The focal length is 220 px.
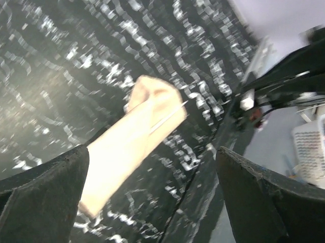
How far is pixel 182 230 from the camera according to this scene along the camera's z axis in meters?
0.448

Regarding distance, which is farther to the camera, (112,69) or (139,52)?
(139,52)

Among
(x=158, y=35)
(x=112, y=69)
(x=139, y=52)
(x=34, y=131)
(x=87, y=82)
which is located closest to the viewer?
(x=34, y=131)

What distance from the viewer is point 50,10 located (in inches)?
13.75

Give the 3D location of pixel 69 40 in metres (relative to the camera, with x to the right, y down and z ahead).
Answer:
(-0.155, -0.136, 0.362)

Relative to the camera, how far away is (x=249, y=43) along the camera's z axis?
725 millimetres

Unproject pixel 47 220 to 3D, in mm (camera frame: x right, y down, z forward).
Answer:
(-48, 42, 90)

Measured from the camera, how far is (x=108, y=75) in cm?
39.6

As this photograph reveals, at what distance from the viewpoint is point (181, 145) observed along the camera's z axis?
0.480m

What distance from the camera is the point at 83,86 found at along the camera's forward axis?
366mm

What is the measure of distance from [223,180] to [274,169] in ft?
2.176

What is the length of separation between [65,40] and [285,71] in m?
0.327

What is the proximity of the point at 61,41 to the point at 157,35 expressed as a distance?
0.684 ft

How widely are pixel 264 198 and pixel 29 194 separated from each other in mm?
87

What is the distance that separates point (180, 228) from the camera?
1.462 feet

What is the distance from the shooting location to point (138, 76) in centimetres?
43.7

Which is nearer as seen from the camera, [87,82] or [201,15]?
[87,82]

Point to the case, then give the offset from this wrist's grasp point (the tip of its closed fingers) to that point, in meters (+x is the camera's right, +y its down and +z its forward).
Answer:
(131,140), offset (-0.044, 0.012, 0.219)
